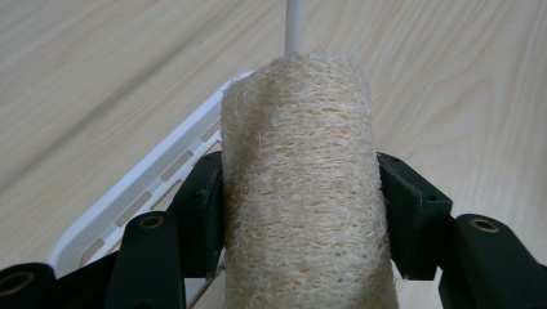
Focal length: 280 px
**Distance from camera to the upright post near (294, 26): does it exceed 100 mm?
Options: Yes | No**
Yes

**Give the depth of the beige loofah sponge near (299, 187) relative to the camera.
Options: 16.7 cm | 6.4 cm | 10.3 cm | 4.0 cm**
6.4 cm

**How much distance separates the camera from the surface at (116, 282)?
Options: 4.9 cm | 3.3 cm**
4.9 cm

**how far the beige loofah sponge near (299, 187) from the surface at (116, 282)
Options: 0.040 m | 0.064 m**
0.040 m

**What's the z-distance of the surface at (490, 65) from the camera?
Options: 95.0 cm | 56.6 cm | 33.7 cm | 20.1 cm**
20.1 cm

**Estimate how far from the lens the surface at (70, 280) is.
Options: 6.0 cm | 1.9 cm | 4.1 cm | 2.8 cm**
6.0 cm

